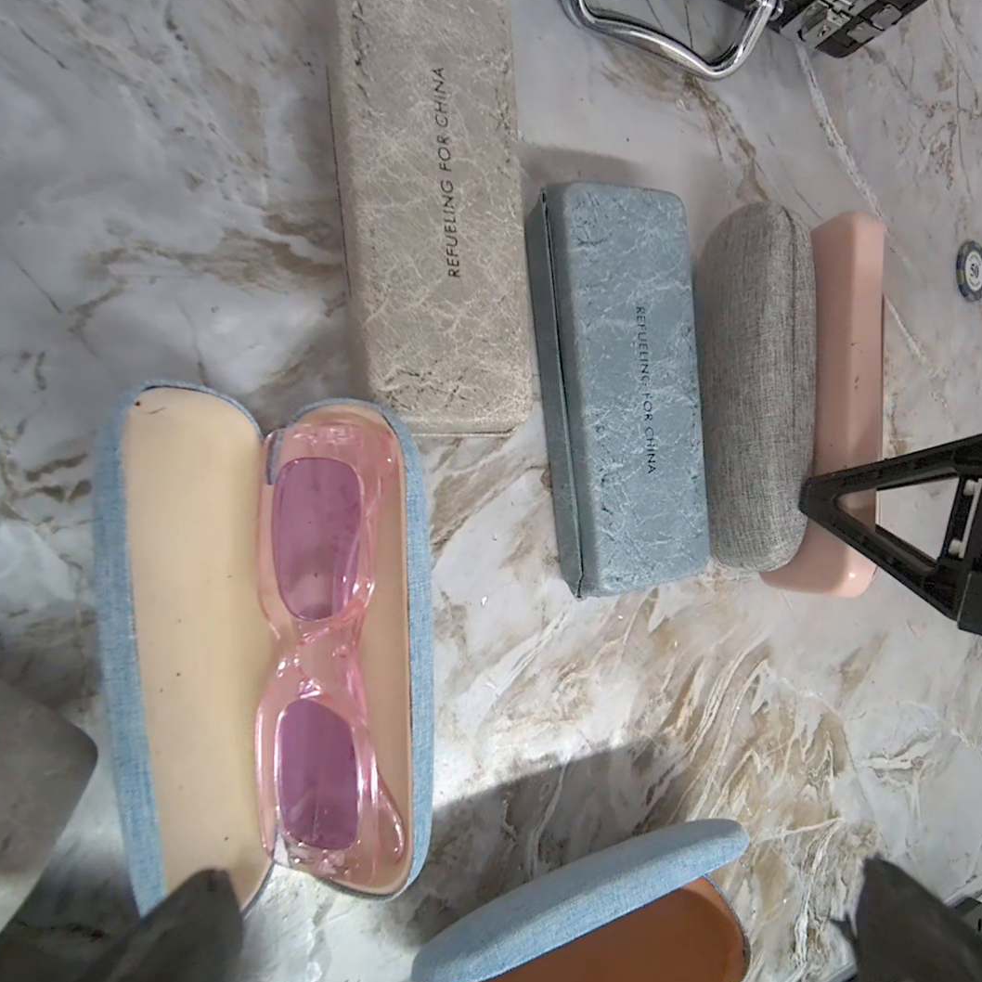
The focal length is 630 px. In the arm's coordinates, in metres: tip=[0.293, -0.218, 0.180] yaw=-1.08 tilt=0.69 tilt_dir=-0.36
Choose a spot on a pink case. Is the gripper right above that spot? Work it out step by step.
Pink case: at (850, 351)
Where the gripper would land: (336, 697)
Gap right in the picture ≈ 0.228 m
Gap up in the picture ≈ 0.126 m
Picture right, in the arm's axes = (cos(yaw), sin(yaw)) = (cos(-1.08), sin(-1.08)) = (0.471, -0.882)
Picture up, in the arm's axes = (-sin(yaw), cos(yaw)) = (0.882, 0.471)
Move = gap right × picture right + gap up × picture up = 0.228 × (0.471, -0.882) + 0.126 × (0.882, 0.471) = (0.219, -0.142) m
New position = tip + move = (0.293, -0.218) + (0.219, -0.142) = (0.512, -0.360) m
Length of the move = √(0.219² + (-0.142)²) = 0.261 m
Lined up (within 0.02 m)? 0.261 ≥ 0.02, so no
